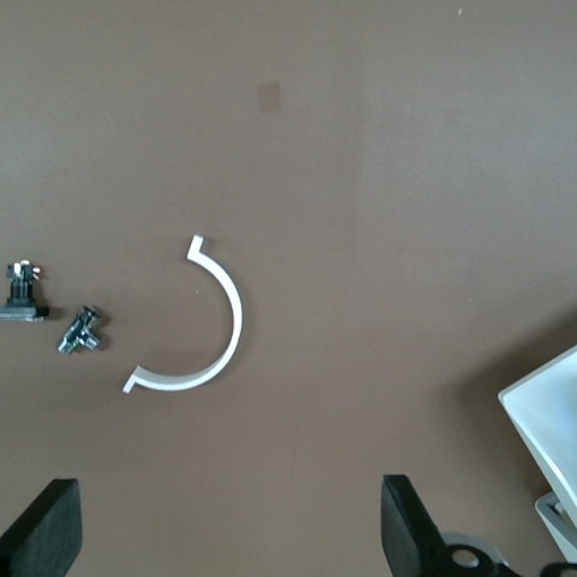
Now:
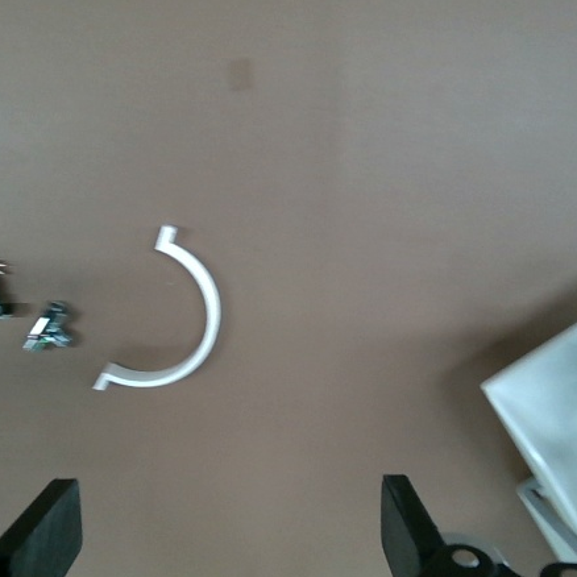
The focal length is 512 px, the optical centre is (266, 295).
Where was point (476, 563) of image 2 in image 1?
on the gripper
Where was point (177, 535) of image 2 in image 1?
[195, 540]
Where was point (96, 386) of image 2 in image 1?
[123, 389]
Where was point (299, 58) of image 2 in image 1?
[324, 82]
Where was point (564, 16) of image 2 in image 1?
[574, 45]
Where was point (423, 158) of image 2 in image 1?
[440, 176]
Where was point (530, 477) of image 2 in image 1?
[548, 492]
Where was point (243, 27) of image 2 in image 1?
[272, 53]
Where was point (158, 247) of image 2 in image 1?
[189, 256]
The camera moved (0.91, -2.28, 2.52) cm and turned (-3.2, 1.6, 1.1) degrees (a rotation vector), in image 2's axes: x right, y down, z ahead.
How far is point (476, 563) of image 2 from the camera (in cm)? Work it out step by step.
In image 1: it moves with the camera, so can't triangulate
Depth by eye ≈ 10.2 cm
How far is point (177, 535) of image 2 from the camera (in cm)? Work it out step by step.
In image 1: (195, 540)
Lens distortion: small
Without the rotation = (195, 540) rotated by (3.2, -1.6, -1.1) degrees = (187, 508)
Shift in y = 508 - 535 = -27 px
Pixels from centre = 508 - 295 = 213 px
Depth = (focal length * move down - pixels from centre * move ahead) / shift = (512 * (-2.28) - 213 * 2.52) / (-27) = (-1167.36 - 536.76) / (-27) = -1704.12 / (-27) = 63.1 cm
